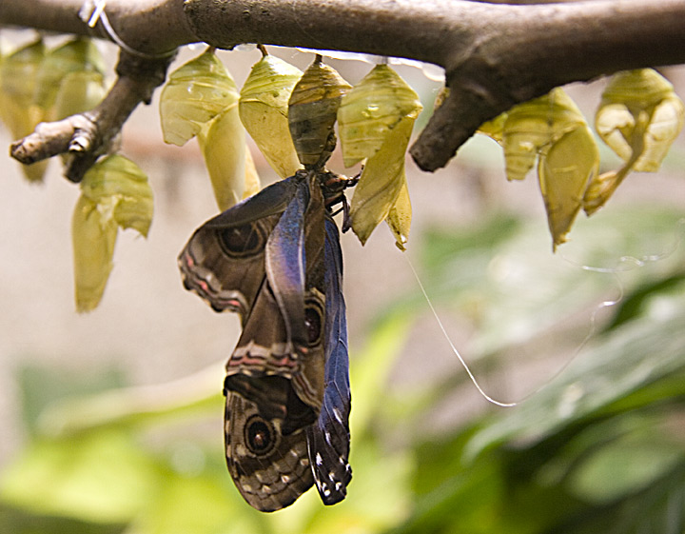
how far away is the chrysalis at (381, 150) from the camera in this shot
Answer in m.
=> about 0.217 meters
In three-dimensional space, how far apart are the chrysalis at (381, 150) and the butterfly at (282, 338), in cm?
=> about 4.2 centimeters
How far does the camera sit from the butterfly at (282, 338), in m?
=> about 0.201 meters
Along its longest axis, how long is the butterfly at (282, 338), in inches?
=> about 2.3 inches
